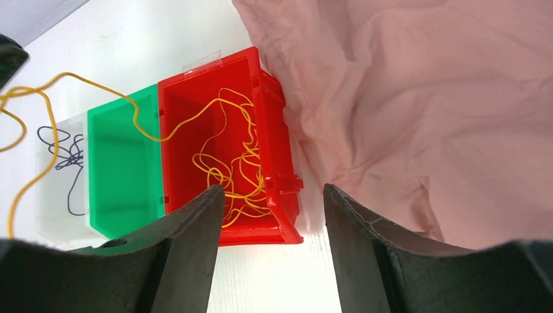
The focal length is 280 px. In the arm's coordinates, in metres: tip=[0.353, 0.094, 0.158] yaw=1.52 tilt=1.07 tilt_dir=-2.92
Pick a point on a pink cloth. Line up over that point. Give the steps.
Pink cloth: pixel (415, 78)
Where the gripper would land: (338, 190)
Offset right in the image ≈ 0.074 m
Offset up in the image ≈ 0.094 m
Image right, in the arm's axes = (cos(yaw), sin(yaw)) = (cos(1.52), sin(1.52)) = (0.051, 0.999)
Image up, in the arm's axes = (-sin(yaw), cos(yaw)) = (-0.999, 0.051)
Move = offset right · image right + offset up · image up = 0.074 · (0.051, 0.999) + 0.094 · (-0.999, 0.051) = (-0.090, 0.079) m
New position = tip + move = (0.353, 0.094) + (-0.090, 0.079) = (0.263, 0.173) m
Length of the move = √((-0.090)² + 0.079²) = 0.120 m
Lined up before the move (within 0.02 m)? 0.120 ≥ 0.02, so no
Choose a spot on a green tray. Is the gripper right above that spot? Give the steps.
Green tray: pixel (125, 179)
Where the gripper would land: (338, 190)
Offset right in the image ≈ -0.275 m
Offset up in the image ≈ 0.014 m
Image right, in the arm's axes = (cos(yaw), sin(yaw)) = (cos(1.52), sin(1.52)) = (0.051, 0.999)
Image up, in the arm's axes = (-sin(yaw), cos(yaw)) = (-0.999, 0.051)
Move = offset right · image right + offset up · image up = -0.275 · (0.051, 0.999) + 0.014 · (-0.999, 0.051) = (-0.028, -0.274) m
New position = tip + move = (0.353, 0.094) + (-0.028, -0.274) = (0.325, -0.180) m
Length of the move = √((-0.028)² + (-0.274)²) = 0.275 m
Lined up (within 0.02 m)? 0.275 ≥ 0.02, so no
